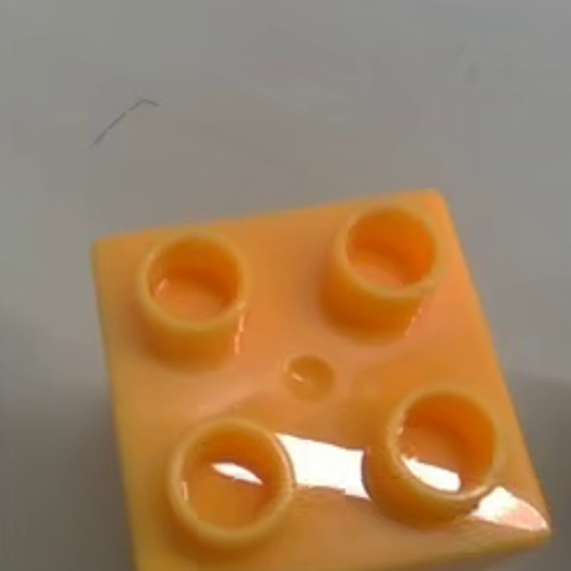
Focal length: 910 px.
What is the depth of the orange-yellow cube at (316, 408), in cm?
8.0
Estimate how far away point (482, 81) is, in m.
0.125
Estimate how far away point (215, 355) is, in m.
0.079
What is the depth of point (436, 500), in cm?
7.2
